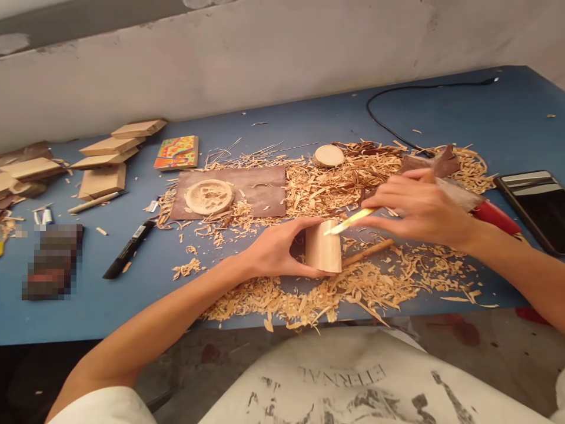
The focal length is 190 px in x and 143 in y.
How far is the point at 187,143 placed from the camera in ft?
1.393

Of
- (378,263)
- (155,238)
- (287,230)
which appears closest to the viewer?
(287,230)

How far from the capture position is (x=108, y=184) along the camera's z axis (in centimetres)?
40.6

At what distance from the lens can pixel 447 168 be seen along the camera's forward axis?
0.942 feet

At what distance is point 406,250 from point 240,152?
0.401 meters

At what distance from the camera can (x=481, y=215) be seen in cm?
26.3

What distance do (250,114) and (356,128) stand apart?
0.263 metres

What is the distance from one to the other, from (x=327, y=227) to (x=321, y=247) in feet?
0.121

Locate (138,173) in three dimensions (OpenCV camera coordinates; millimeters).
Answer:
(-324, -117, 433)

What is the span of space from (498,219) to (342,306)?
279mm

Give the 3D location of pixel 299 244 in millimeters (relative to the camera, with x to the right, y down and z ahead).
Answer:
(29, 73, 310)

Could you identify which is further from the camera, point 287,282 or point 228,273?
point 287,282

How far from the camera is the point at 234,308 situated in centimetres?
28.5

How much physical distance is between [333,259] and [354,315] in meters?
0.124

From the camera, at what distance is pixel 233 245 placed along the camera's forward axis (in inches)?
12.96

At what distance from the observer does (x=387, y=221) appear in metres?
0.212

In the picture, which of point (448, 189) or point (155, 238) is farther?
point (155, 238)

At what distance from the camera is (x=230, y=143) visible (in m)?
0.425

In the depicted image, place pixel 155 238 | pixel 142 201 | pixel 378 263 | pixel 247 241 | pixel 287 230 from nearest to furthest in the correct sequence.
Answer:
pixel 287 230
pixel 378 263
pixel 247 241
pixel 155 238
pixel 142 201

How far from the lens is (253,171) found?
37.1 centimetres

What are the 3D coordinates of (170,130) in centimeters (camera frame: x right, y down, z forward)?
(-28.5, -27.5, 48.4)

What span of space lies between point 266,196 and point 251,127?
24.5 cm

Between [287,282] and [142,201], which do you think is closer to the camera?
[287,282]
